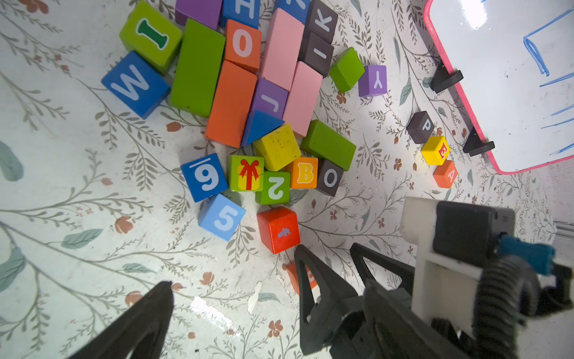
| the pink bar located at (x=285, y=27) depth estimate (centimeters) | 17.9 |
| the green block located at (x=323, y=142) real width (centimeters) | 3.0 |
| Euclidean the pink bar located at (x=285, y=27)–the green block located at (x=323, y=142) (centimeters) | 10.4 |
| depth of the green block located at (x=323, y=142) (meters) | 0.208 |
